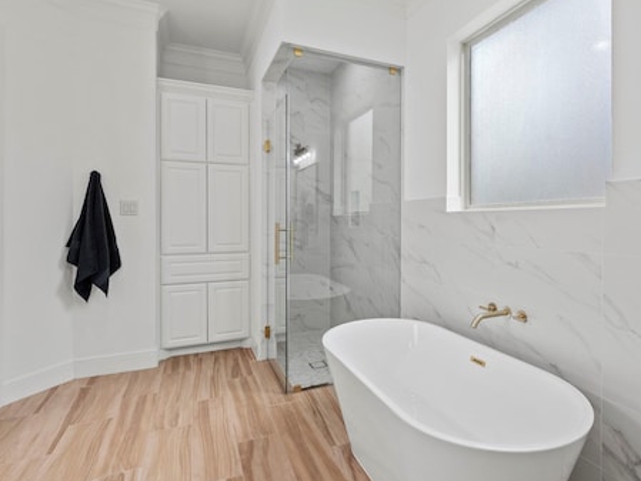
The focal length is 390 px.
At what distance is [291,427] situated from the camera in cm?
223

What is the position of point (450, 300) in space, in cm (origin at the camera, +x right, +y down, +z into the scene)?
(77, 35, 225)

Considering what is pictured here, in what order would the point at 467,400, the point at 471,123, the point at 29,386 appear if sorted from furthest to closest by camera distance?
the point at 29,386, the point at 471,123, the point at 467,400

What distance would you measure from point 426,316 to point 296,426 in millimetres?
1000

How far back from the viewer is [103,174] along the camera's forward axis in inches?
119

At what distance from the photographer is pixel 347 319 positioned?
9.45 feet

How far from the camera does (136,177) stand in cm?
310

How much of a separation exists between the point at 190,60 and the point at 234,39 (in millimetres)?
538

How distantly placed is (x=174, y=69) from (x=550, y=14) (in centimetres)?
319

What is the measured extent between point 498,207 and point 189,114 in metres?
2.52

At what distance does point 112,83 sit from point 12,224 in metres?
1.17

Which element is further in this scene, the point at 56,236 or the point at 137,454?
the point at 56,236

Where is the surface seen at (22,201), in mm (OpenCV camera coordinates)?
(-1833, -251, 2685)

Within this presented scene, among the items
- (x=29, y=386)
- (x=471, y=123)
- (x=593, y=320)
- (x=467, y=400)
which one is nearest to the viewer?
(x=593, y=320)

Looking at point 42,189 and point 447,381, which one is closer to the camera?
point 447,381

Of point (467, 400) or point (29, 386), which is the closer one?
point (467, 400)

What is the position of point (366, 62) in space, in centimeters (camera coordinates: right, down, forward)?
(33, -124, 264)

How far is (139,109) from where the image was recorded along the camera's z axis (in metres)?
3.07

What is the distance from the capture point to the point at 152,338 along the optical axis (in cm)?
320

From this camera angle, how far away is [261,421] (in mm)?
2306

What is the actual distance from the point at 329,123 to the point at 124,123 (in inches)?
59.7

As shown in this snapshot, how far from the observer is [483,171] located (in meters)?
2.16

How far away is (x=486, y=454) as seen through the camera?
3.46ft
